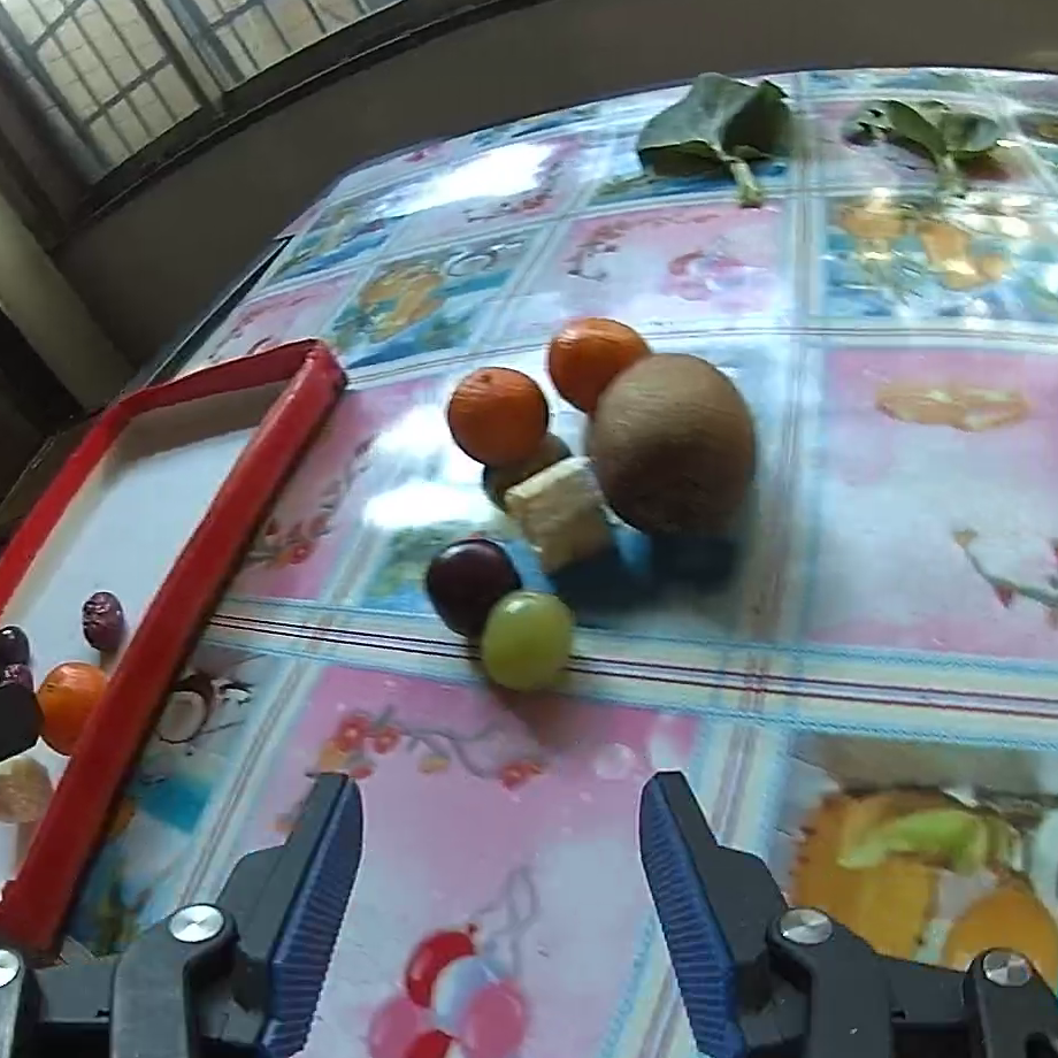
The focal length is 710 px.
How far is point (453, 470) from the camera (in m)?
0.26
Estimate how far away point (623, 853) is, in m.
0.15
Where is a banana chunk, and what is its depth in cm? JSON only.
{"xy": [564, 510], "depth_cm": 19.6}
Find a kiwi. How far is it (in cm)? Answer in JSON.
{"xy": [675, 455], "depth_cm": 17.7}
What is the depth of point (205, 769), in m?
0.22
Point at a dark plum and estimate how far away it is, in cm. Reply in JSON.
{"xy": [472, 584], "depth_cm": 19.4}
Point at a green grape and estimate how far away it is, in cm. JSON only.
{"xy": [526, 639], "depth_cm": 17.9}
